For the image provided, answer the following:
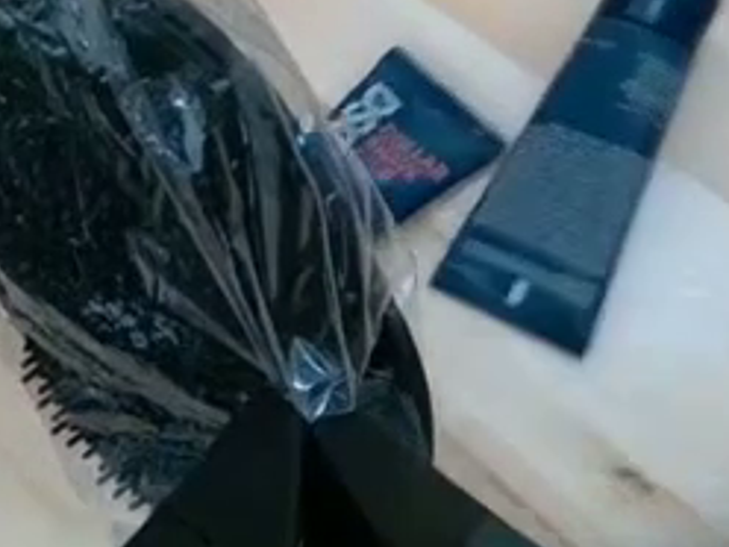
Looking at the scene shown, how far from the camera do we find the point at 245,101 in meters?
0.11

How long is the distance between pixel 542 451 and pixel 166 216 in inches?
7.26

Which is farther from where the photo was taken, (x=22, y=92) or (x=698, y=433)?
(x=698, y=433)

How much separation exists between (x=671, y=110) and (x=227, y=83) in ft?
0.61

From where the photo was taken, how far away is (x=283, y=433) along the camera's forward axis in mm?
90

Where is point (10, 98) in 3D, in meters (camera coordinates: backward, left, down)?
(-0.109, 0.042, -0.021)

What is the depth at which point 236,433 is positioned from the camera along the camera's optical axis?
90mm

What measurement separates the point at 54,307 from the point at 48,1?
0.122ft

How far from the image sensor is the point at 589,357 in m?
0.27

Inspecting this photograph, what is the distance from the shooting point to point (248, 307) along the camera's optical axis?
10.9cm

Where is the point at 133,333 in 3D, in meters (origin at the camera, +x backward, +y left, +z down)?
(-0.113, 0.028, 0.007)

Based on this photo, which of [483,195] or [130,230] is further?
[483,195]

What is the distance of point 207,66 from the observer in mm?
107

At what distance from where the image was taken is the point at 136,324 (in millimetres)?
113

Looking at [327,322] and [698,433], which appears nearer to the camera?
[327,322]

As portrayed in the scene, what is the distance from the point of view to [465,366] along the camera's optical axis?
278mm
